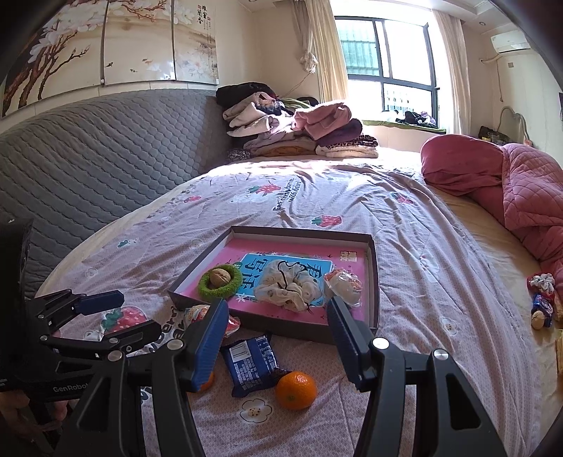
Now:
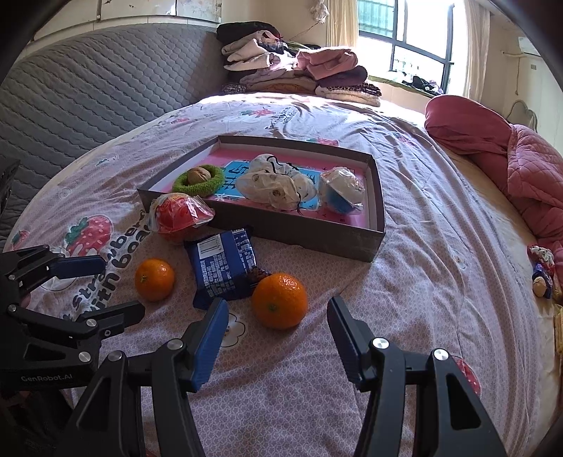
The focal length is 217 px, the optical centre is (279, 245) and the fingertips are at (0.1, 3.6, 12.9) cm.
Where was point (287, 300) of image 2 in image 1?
[301, 393]
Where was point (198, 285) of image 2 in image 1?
[235, 382]
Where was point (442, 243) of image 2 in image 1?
[434, 316]
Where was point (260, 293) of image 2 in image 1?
[281, 388]
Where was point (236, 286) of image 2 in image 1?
[263, 382]
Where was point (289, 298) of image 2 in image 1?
[302, 392]
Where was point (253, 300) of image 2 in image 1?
[276, 390]
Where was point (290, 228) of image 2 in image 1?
[302, 331]
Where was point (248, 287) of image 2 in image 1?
[272, 381]
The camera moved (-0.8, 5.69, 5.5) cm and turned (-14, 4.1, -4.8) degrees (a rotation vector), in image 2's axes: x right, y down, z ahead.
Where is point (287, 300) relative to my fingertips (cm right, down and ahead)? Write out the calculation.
In image 1: (301, 393)
Lens distortion: too large to triangulate
Depth ~ 14.1 cm
Right of the camera = (x - centre x) * depth / focal length = (287 - 279) * 14.1 / 217 = 0.5 cm
Down from the camera = (y - centre y) * depth / focal length = (300 - 245) * 14.1 / 217 = 3.6 cm
From the fingertips = (right, down, depth) - fingertips = (0.5, 3.6, 14.1) - (0.1, 3.6, 12.9) = (0.4, 0.0, 1.2) cm
Would the fingertips close on that exact spot? maybe
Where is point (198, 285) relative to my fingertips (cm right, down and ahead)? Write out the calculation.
In image 1: (235, 382)
Lens distortion: too large to triangulate
Depth ~ 15.4 cm
Right of the camera ~ -6.1 cm
Down from the camera ~ 3.0 cm
From the fingertips = (right, down, depth) - fingertips = (-6.1, 3.0, 15.4) - (0.1, 3.6, 12.9) = (-6.2, -0.6, 2.5) cm
Would the fingertips close on that exact spot? no
